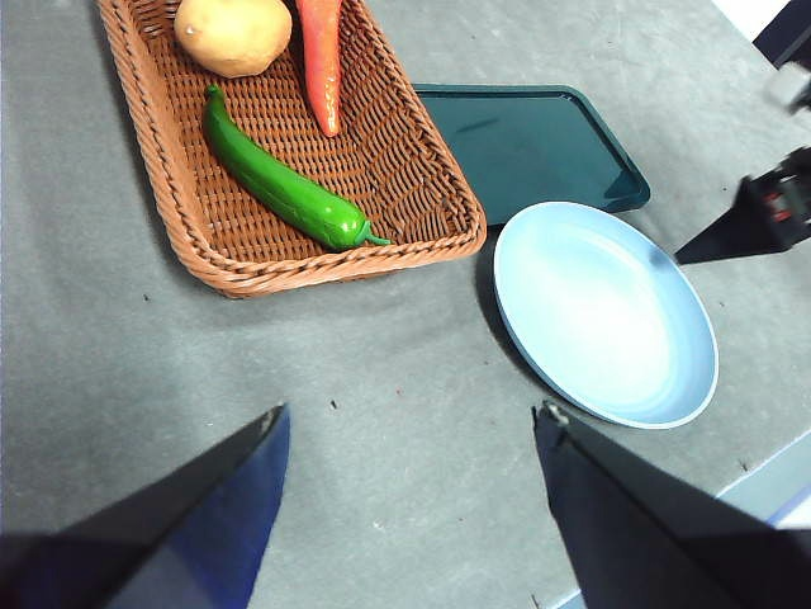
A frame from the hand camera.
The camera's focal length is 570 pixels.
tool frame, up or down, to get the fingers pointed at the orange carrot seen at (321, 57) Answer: In the tool frame, pointing straight at the orange carrot seen at (321, 57) requires the gripper to move up.
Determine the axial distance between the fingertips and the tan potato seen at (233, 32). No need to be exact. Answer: Something like 12 in.
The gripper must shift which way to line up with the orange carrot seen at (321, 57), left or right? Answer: Left.
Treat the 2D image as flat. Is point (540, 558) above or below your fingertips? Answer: In the 2D image, point (540, 558) is below the fingertips.
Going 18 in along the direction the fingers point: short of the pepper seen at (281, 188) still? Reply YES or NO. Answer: NO
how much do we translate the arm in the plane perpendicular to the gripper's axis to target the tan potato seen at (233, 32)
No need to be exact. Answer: It needs 5 in to the left and 4 in up.
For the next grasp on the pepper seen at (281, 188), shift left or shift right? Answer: For the pepper seen at (281, 188), it's left.
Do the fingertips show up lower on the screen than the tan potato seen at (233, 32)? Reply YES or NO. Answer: YES.
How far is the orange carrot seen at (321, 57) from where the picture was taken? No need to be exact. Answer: Close to 17 in.
